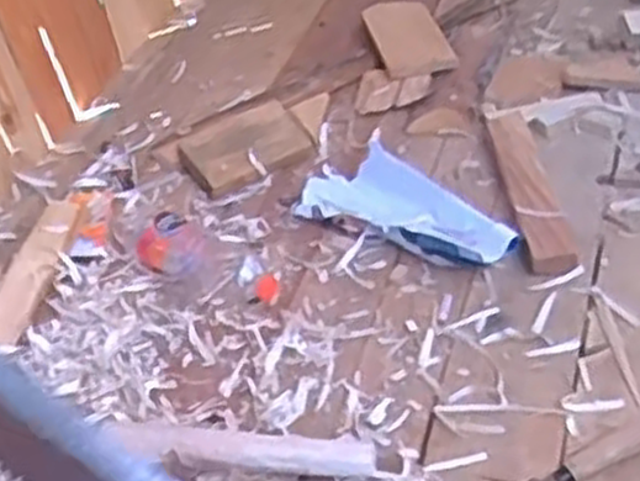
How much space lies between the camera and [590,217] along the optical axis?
3.592 feet

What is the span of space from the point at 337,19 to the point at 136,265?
607mm

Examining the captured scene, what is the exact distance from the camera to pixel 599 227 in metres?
1.096

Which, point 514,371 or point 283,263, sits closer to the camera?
point 514,371

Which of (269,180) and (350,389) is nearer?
(350,389)

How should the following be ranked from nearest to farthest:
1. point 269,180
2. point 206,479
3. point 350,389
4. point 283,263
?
point 206,479 < point 350,389 < point 283,263 < point 269,180

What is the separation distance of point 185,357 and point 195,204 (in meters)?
0.257

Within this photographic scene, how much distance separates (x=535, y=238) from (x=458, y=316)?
12.3 centimetres

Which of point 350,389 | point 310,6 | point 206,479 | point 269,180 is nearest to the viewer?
point 206,479

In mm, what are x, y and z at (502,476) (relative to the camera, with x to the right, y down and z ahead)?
(159, 206, 864)

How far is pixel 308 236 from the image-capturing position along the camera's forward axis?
1.131 m

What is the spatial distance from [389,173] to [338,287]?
0.550 feet

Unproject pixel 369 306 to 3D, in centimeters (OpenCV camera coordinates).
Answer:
(5.2, 7.0, 104.4)

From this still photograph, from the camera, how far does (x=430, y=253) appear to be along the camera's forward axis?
107.0 cm

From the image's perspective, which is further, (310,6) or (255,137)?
(310,6)

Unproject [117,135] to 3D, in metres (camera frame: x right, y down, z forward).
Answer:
(-0.275, -0.143, 1.336)

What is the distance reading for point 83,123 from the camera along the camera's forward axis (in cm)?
132.2

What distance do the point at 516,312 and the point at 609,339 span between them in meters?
0.094

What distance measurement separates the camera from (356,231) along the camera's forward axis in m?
1.115

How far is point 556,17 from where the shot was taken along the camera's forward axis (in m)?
1.451

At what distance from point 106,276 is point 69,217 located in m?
0.110

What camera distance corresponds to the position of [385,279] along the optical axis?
1072mm

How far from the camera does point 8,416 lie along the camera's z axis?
0.364 meters
